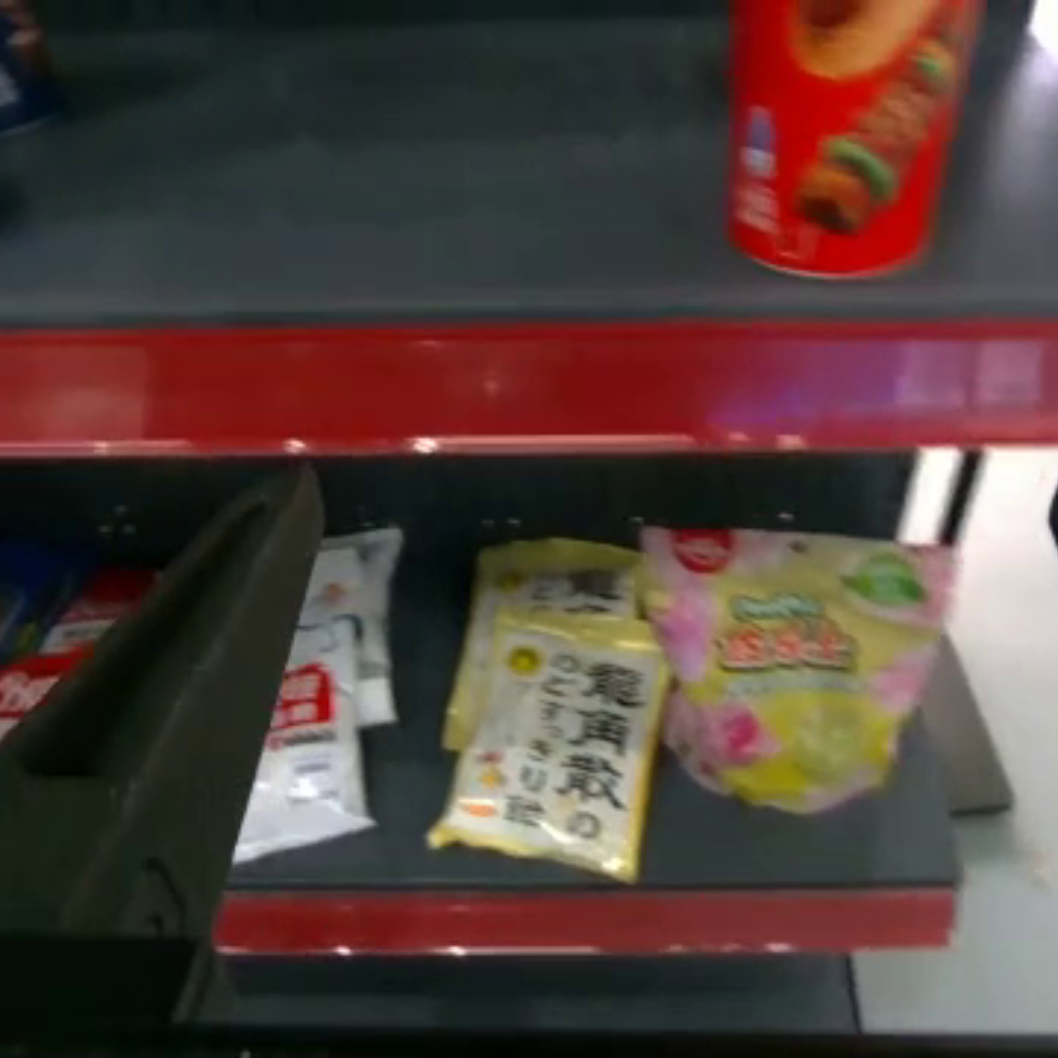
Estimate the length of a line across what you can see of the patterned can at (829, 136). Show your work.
Actual size ~ 6.6 cm
Edge pixels: (734, 135), (951, 138)
Size in the image = sqrt((951 - 734)**2 + (138 - 135)**2) = 217 px
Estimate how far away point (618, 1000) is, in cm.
98.8
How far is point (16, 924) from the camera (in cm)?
6.3
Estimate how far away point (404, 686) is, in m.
0.712
